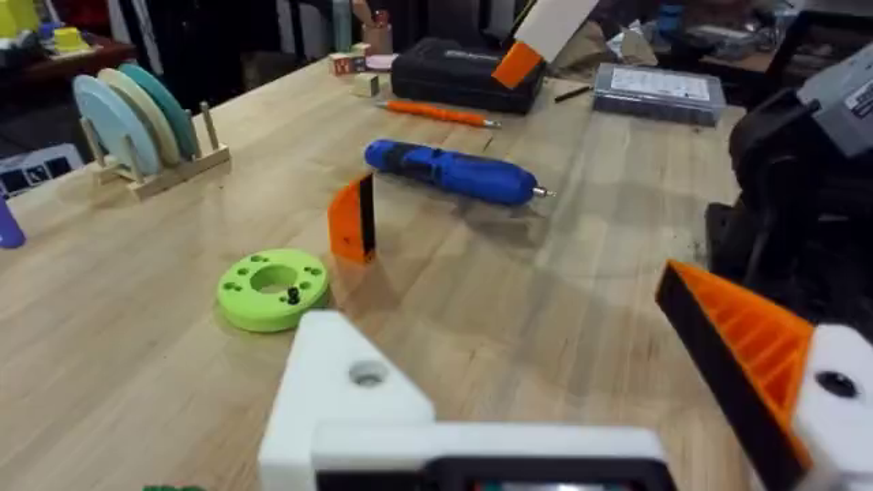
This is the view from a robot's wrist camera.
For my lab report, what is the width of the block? 4.2 centimetres
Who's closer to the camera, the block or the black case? The block
